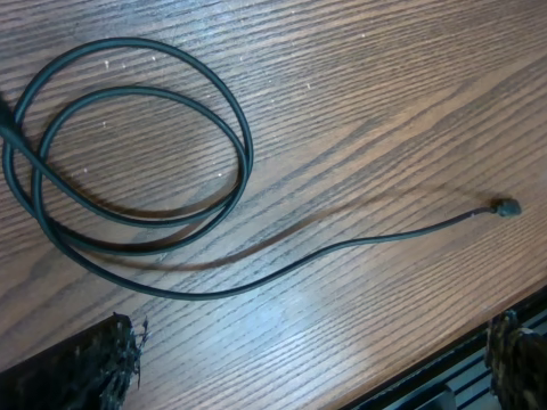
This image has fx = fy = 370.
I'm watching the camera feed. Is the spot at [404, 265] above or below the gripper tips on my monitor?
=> above
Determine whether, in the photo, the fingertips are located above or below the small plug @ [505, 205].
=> below
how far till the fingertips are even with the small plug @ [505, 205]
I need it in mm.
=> 180
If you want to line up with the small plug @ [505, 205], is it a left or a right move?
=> right
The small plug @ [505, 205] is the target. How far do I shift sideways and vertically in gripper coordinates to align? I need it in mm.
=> right: 142 and down: 50
